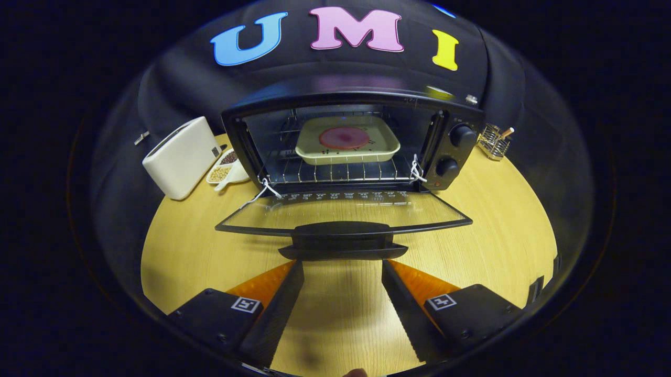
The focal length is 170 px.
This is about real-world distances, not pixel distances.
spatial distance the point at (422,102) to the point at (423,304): 0.20 metres
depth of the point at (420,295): 0.08 metres
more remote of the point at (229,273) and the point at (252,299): The point at (229,273)
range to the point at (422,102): 0.14 metres
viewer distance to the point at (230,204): 0.27 metres
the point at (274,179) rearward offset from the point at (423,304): 0.19 metres
